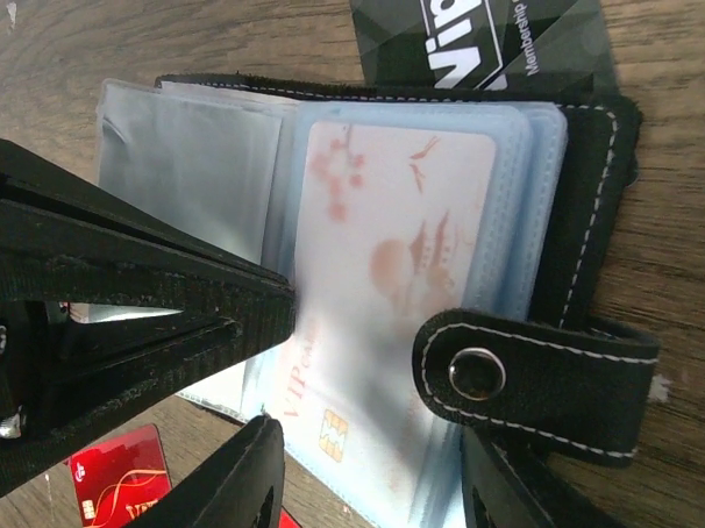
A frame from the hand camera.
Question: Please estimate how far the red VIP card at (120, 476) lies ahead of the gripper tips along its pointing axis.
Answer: 7.0 cm

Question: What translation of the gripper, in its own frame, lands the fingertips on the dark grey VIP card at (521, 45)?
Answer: 3.1 cm to the right, 7.6 cm up and 3.6 cm forward

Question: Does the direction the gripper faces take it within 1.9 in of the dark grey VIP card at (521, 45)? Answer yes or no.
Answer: No

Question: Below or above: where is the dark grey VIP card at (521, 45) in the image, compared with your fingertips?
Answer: Above

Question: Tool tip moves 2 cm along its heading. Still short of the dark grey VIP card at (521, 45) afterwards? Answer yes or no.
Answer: Yes

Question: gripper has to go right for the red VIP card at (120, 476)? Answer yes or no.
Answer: No

